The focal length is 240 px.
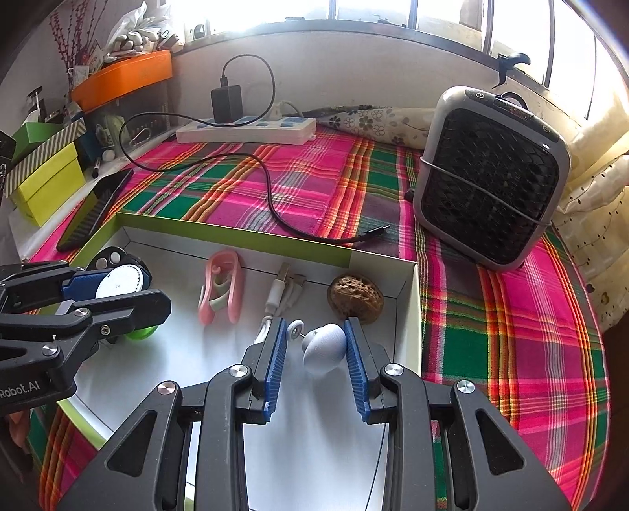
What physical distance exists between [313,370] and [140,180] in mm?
339

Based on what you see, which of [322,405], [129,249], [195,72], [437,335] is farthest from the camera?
[195,72]

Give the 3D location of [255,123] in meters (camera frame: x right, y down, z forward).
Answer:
(-0.090, -0.222, 0.330)

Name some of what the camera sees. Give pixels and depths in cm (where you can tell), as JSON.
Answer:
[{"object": "walnut", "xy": [355, 298], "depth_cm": 12.1}, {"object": "pale blue knob", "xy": [324, 347], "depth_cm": 10.0}, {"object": "yellow-green boxes", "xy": [47, 184]}, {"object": "grey mesh-fronted fan heater", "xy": [491, 184]}, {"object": "orange shelf tray", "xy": [121, 77]}, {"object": "pink clip", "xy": [220, 286], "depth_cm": 13.5}]

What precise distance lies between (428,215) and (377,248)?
53 mm

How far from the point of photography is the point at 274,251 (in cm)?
14.1

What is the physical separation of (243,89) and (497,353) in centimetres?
56.1

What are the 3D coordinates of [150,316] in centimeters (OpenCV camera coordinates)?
(-7.9, 2.6, 9.7)

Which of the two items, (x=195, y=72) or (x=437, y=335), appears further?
(x=195, y=72)

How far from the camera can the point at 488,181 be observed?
130 millimetres

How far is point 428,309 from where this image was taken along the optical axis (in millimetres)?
147

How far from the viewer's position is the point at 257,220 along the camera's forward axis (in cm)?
19.8

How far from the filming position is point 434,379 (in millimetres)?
114

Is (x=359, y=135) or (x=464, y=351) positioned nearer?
(x=464, y=351)

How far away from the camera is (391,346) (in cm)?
12.7

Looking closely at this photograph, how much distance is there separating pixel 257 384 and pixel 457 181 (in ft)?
0.58

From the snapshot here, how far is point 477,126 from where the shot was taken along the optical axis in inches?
4.51

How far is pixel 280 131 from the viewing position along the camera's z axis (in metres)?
0.31
